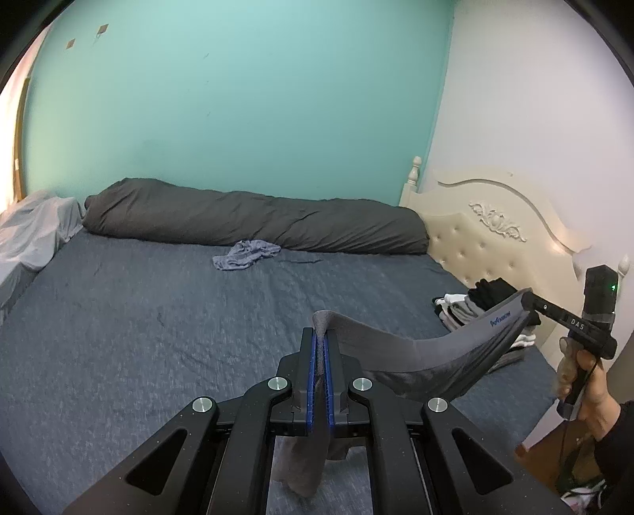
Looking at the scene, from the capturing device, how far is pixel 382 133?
130.6cm

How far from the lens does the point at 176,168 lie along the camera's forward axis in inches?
41.94

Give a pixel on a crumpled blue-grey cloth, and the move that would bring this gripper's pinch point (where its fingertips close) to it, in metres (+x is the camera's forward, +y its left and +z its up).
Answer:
(246, 256), offset (0.820, 0.285, 0.097)

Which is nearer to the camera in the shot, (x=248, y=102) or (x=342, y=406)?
(x=342, y=406)

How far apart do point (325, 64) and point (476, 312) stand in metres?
1.407

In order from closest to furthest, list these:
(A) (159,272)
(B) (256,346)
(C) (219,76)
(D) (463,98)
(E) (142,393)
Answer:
(E) (142,393), (B) (256,346), (A) (159,272), (C) (219,76), (D) (463,98)

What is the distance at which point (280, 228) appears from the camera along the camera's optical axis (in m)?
1.087

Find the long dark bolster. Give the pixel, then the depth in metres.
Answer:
(254, 218), 1.042 metres

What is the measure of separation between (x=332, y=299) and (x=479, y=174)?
986mm

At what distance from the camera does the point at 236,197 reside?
107.4cm

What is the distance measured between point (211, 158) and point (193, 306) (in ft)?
2.805

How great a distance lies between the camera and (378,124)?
127.2 centimetres

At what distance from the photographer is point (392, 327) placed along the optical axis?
2.624 feet

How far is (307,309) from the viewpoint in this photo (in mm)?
793

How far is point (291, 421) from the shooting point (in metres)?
0.065

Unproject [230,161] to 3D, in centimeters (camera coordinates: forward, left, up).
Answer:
(115.2, 46.1, 58.6)

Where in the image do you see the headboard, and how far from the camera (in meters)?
(495,238), 0.941 meters

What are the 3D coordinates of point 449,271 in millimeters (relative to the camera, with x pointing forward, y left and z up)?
(1217, -733, 0)

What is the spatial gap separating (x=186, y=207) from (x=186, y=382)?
0.769 meters

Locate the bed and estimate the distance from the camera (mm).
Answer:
[158,317], 577 mm

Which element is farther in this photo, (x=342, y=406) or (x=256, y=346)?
(x=256, y=346)
